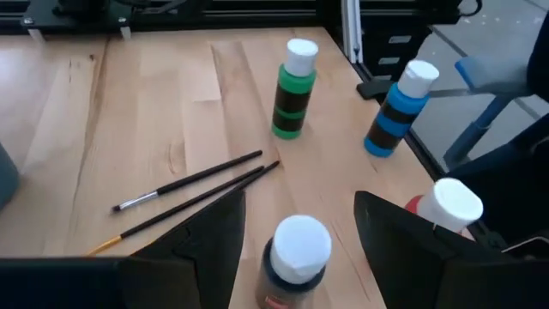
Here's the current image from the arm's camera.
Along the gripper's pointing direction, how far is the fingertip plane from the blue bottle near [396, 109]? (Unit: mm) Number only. 156
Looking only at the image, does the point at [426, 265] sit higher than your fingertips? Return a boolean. False
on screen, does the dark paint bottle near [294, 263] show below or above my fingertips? Below
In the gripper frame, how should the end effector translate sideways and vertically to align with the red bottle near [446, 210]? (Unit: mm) right 82 / down 23
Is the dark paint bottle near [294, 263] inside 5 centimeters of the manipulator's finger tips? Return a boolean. True
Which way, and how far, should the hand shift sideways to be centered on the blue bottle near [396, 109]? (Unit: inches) right 3.9
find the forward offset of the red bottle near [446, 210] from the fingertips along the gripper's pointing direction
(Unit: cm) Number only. 3.5
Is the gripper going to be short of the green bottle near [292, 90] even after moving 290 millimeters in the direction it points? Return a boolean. False
